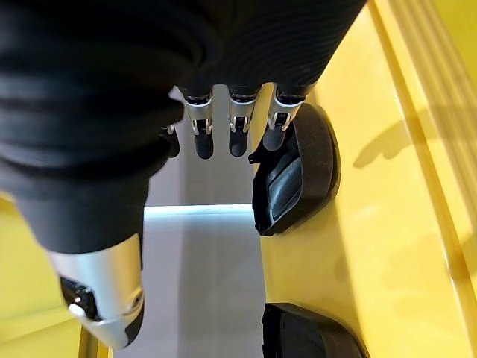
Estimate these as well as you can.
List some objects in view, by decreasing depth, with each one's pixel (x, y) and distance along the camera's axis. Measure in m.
black plastic part: [290, 330], 0.334 m
black plastic part: [331, 174], 0.228 m
black plastic part: [173, 139], 0.181 m
black plastic part: [204, 145], 0.177 m
black plastic part: [238, 142], 0.175 m
yellow plastic bin: [393, 258], 0.171 m
black plastic part: [273, 139], 0.159 m
black plastic part: [134, 328], 0.086 m

